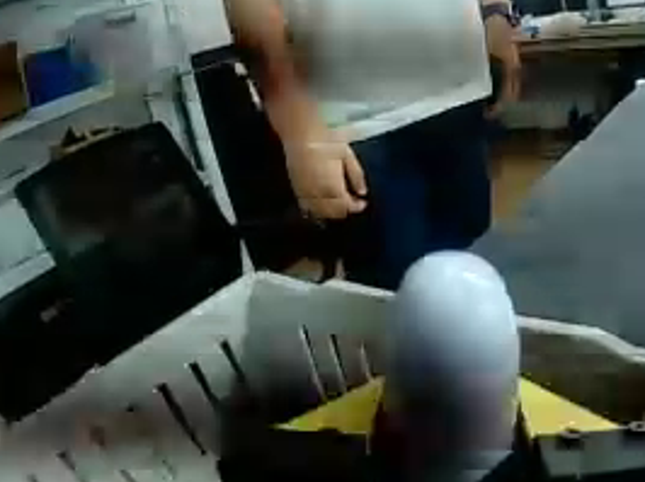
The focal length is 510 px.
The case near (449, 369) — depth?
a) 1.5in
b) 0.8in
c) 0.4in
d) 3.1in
d
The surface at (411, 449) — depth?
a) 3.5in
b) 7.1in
a
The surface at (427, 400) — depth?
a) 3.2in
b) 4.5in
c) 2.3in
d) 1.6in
a
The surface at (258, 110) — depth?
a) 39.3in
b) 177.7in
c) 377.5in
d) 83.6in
d
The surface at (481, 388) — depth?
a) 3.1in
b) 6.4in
a
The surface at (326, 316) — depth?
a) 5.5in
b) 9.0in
b
